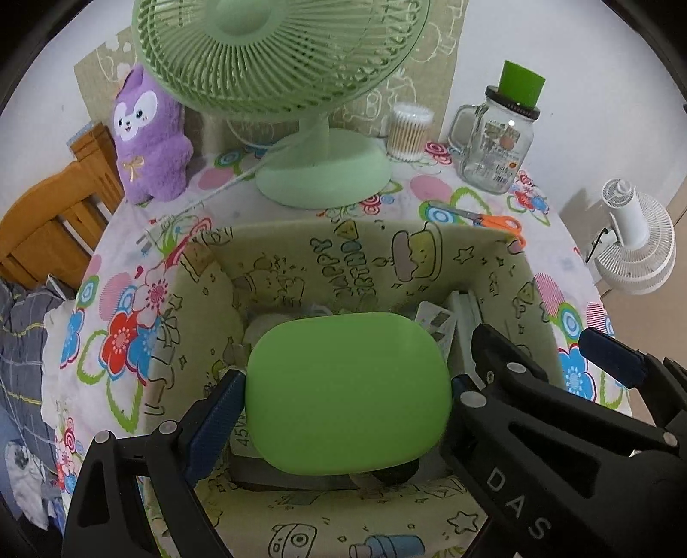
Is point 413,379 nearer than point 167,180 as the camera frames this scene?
Yes

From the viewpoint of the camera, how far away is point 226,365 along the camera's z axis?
15.2 cm

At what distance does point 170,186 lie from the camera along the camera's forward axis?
0.276 m

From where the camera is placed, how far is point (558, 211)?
51.7 cm

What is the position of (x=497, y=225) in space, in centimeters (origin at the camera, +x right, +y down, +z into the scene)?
(18.1, -9.0, 27.0)

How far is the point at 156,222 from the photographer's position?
27.0 centimetres

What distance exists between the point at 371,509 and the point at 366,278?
0.129 metres

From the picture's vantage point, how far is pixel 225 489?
0.115m

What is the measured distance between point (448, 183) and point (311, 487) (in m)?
0.362

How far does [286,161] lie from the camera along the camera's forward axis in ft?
0.930

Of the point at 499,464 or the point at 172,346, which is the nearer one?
the point at 499,464

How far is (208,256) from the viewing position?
0.133 meters

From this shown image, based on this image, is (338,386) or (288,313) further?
(288,313)

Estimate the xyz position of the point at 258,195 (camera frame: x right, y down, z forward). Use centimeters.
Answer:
(-10.5, -12.5, 28.6)

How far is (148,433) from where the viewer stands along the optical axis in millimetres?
78

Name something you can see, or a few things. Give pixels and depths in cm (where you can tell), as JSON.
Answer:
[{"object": "green case", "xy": [347, 393], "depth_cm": 10.2}, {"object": "fabric storage box", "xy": [275, 532]}]

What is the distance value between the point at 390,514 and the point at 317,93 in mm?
248

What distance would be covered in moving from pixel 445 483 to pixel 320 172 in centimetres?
30.8
